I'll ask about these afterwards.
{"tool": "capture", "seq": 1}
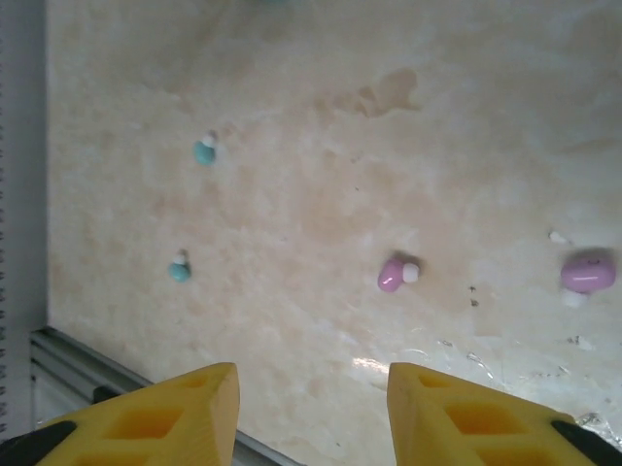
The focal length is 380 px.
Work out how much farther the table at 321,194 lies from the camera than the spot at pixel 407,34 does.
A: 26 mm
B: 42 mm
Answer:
B
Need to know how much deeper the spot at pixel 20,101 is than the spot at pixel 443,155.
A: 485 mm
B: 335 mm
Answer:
B
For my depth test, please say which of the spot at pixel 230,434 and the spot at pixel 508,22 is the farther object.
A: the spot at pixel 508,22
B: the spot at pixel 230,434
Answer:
A
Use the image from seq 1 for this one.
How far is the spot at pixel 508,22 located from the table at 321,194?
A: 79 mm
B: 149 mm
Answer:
B
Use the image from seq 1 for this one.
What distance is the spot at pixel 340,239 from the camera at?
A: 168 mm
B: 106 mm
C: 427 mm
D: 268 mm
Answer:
D
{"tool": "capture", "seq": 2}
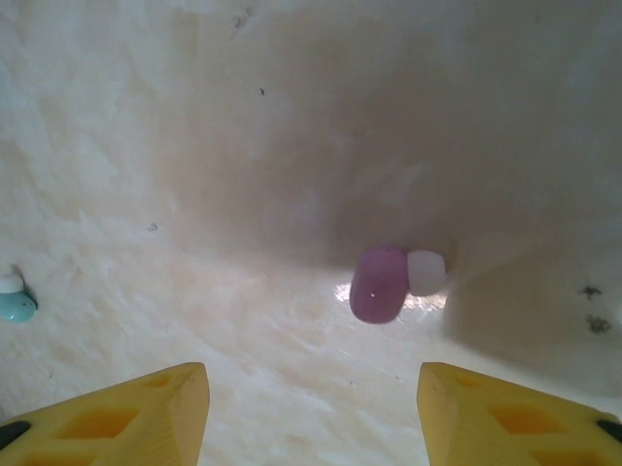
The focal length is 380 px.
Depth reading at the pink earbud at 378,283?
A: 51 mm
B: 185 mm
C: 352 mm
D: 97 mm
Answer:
D
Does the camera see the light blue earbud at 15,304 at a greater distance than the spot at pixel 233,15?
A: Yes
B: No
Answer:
A
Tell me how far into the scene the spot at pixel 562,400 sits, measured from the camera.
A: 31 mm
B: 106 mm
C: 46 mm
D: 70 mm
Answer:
D
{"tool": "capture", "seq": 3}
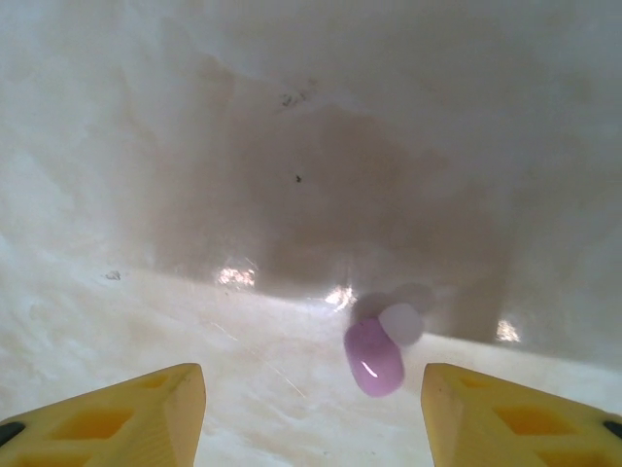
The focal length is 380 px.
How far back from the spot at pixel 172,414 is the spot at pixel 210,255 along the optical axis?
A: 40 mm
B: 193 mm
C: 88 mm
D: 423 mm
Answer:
A
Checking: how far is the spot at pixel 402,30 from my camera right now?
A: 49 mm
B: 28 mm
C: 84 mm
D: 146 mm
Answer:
C
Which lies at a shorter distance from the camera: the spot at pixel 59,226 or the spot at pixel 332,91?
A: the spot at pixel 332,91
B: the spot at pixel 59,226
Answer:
A
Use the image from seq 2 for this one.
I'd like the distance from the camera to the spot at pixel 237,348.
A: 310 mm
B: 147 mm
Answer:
B
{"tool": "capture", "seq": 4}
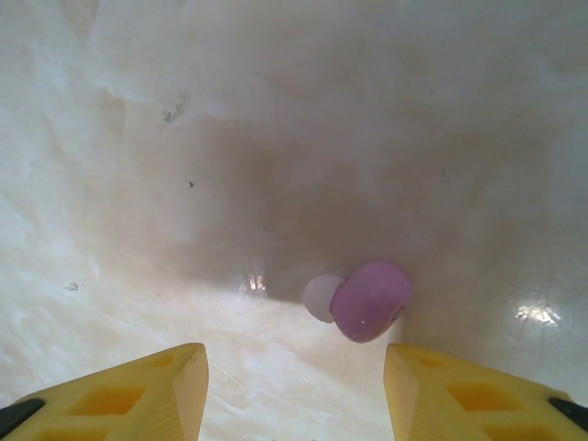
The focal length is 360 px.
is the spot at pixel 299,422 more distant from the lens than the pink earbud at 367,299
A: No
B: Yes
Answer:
B
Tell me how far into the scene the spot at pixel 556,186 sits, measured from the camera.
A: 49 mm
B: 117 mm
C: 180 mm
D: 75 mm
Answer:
D
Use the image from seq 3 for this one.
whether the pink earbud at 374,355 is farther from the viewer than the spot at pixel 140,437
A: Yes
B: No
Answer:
A
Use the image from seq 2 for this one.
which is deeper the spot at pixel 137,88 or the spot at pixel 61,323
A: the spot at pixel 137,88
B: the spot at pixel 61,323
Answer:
B
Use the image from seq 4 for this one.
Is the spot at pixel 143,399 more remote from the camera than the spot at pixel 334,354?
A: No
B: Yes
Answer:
A
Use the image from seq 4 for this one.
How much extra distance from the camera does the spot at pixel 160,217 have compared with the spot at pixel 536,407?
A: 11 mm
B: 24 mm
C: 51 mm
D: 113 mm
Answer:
C
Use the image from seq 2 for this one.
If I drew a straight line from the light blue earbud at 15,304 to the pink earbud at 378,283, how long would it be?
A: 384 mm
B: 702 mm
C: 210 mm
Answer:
C
